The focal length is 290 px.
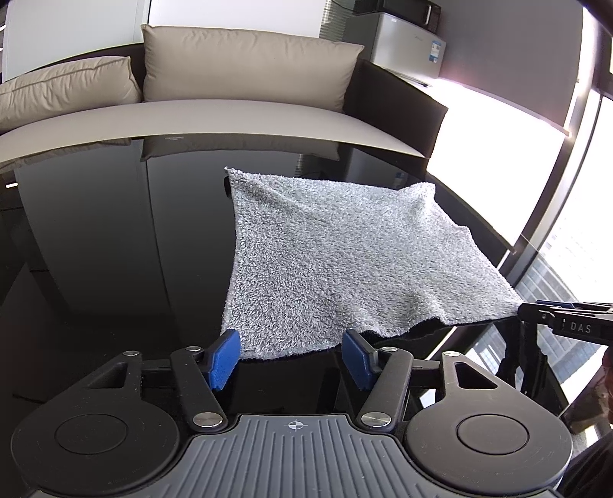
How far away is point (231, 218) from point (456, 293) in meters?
0.235

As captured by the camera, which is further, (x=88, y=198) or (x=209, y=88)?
(x=209, y=88)

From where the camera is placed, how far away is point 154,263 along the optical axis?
8.84 inches

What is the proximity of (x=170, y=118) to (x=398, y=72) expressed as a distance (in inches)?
50.01

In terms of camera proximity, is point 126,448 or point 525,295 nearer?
point 126,448

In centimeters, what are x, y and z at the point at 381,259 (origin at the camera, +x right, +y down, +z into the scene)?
(8.2, -1.0, 26.4)

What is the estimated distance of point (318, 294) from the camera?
0.715 ft

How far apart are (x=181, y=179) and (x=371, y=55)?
1.430 metres

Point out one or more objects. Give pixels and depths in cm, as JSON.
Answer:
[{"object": "fluffy grey towel", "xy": [337, 261], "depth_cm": 25.1}, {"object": "sofa", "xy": [238, 115], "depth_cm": 79.3}]

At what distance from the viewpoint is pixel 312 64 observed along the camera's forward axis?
1011mm

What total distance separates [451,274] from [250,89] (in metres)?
1.135

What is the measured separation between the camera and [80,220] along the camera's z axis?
0.256 meters

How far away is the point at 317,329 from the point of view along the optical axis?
0.194 m

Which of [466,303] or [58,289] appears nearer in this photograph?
[58,289]

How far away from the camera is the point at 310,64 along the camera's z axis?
100.7 centimetres

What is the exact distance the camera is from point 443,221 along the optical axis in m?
0.357

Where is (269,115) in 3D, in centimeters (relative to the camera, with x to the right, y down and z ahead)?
(-7.8, -49.7, 82.9)

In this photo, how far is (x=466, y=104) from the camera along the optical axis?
118.0cm
